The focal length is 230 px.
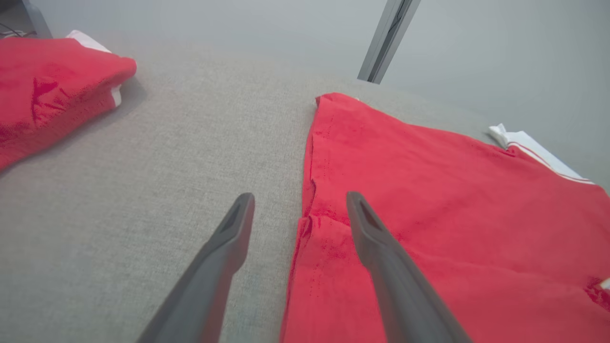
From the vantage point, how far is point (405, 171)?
23.1 centimetres

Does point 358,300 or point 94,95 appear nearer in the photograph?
point 358,300

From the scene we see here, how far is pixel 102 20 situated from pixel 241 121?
0.753 meters

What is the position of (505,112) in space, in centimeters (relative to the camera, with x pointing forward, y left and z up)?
(68.0, -60.3, 20.8)

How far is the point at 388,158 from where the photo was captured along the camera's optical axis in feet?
0.787

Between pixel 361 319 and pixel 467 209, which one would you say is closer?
pixel 361 319

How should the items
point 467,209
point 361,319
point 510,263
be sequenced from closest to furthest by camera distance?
point 361,319 → point 510,263 → point 467,209

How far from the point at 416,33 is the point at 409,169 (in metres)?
0.522

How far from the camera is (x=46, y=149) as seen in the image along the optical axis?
174mm

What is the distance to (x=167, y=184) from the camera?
0.575 feet

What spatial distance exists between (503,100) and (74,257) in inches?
36.48

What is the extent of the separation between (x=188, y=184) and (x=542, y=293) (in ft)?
0.936

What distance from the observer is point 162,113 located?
222 millimetres

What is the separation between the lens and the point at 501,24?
0.527 metres

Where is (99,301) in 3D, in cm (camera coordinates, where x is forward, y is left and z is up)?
(12.7, 11.6, -6.9)

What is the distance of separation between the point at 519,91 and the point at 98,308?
935 millimetres

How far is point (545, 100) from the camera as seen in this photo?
2.081 ft

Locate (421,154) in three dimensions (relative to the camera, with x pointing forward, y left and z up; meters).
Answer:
(0.255, -0.127, 0.030)

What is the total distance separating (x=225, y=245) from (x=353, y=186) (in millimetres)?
144

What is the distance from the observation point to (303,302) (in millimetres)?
139

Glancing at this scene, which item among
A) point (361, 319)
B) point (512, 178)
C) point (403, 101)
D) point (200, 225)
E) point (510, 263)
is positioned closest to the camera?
point (361, 319)

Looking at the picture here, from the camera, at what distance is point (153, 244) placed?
0.149 metres

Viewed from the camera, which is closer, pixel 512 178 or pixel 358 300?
pixel 358 300
